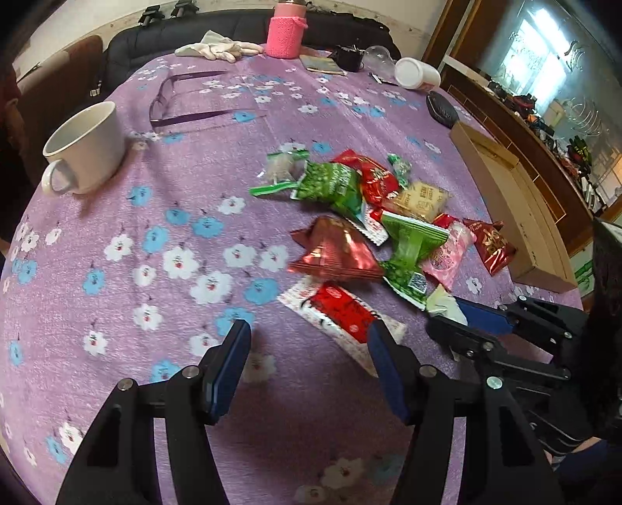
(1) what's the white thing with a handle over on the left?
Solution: a mug
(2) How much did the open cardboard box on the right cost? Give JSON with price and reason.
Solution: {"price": null, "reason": "can't tell what it cost from a photo"}
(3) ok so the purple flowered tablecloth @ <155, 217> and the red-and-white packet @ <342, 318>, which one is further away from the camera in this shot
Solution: the purple flowered tablecloth
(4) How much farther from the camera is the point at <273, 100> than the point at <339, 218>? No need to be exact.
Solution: 79mm
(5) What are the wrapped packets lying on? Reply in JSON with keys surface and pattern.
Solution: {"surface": "table covered with a purple cloth", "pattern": "white and blue flowers"}
